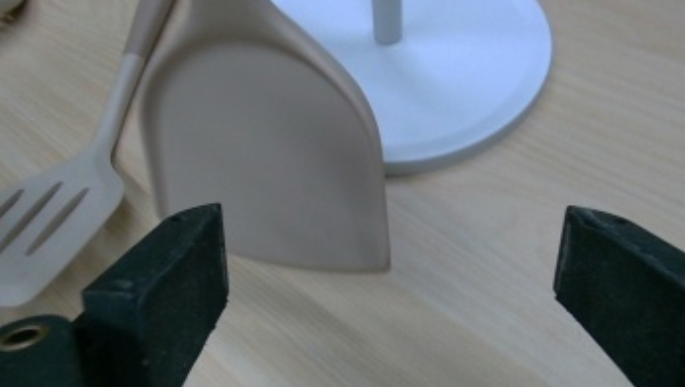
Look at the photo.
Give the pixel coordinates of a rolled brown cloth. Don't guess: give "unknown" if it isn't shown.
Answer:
unknown
